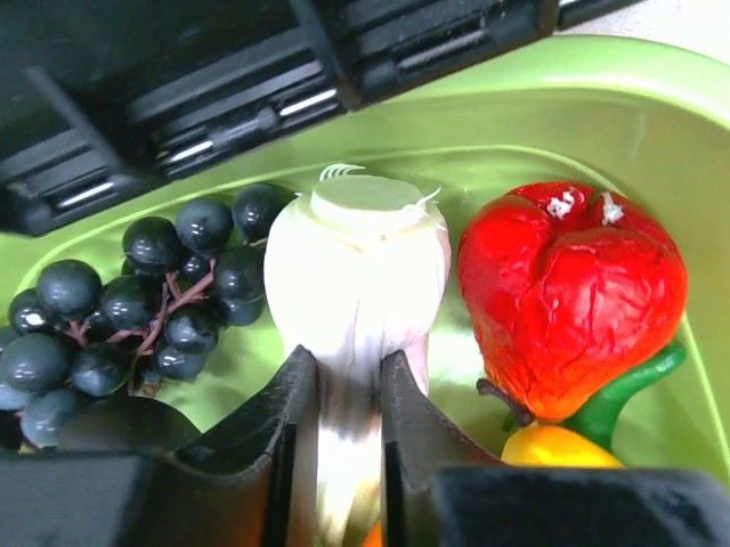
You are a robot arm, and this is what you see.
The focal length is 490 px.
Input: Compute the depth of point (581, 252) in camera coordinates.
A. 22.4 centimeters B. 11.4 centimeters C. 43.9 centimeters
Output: B.
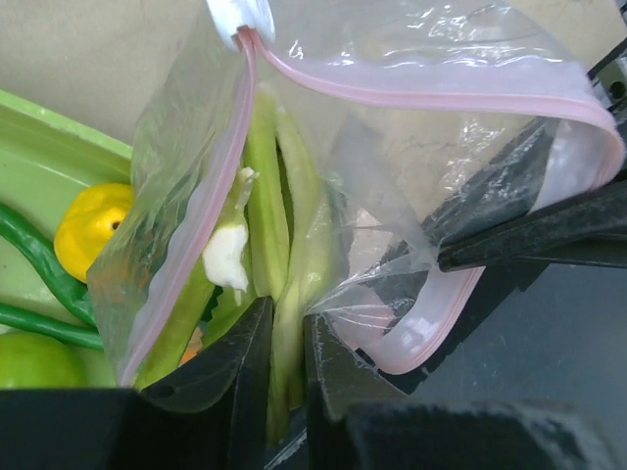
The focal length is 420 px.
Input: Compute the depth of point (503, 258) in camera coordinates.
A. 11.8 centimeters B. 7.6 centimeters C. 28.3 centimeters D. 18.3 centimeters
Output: A.
